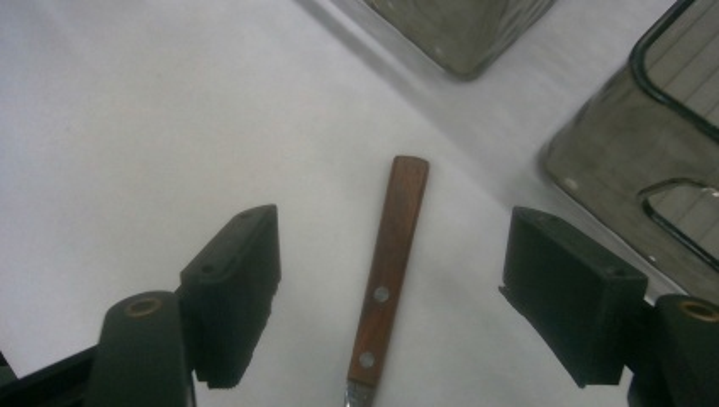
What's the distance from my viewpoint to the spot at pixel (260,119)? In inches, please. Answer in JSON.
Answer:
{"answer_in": 7.3}
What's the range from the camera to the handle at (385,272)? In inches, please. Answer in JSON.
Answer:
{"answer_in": 6.1}
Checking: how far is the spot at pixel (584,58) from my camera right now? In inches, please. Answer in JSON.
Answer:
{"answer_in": 6.8}
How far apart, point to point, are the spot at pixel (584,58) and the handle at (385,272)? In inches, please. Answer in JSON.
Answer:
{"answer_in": 5.4}
